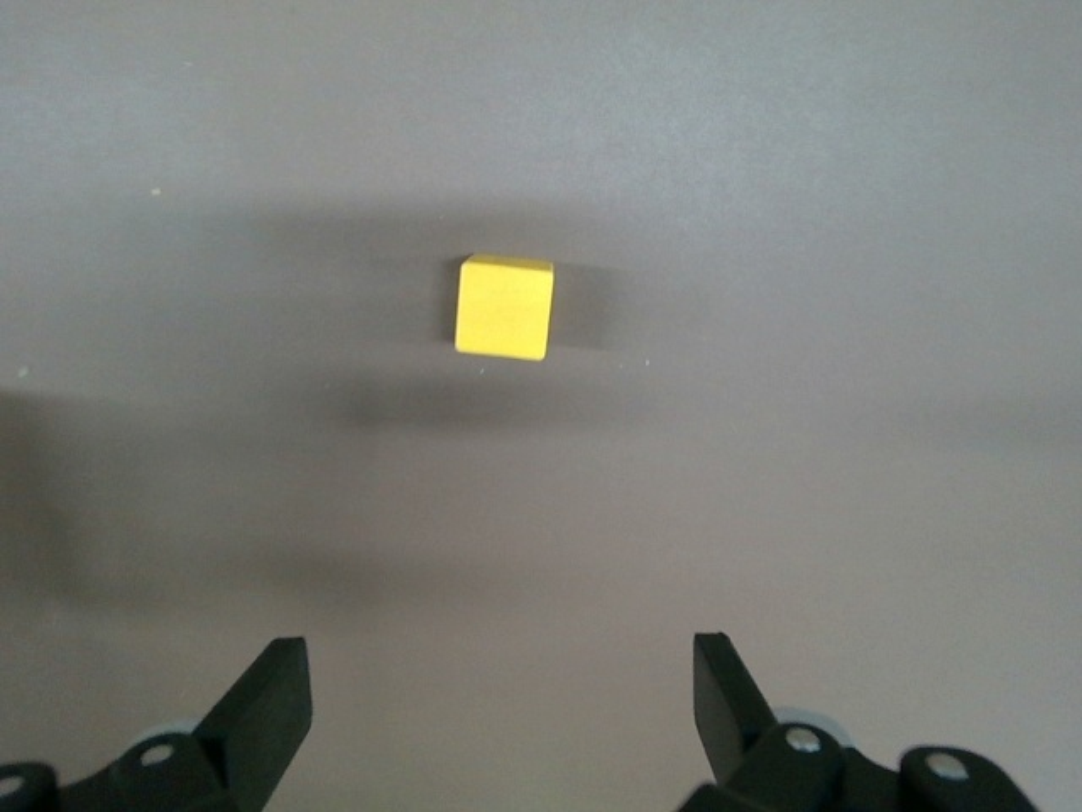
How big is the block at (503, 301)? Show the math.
Physical size: about 5.5 cm
Edge pixels: (498, 357), (508, 260)
Size in pixels = sqrt((508 - 498)^2 + (357 - 260)^2) = 98 px
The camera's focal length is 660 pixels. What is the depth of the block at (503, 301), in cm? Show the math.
Depth = focal length * physical size / size in pixels = 660 * 5.5 / 98 = 37.0 cm
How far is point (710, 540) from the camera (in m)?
0.457
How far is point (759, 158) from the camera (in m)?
0.378
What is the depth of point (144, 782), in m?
0.097
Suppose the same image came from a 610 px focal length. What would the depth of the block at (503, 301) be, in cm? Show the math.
Depth = focal length * physical size / size in pixels = 610 * 5.5 / 98 = 34.2 cm
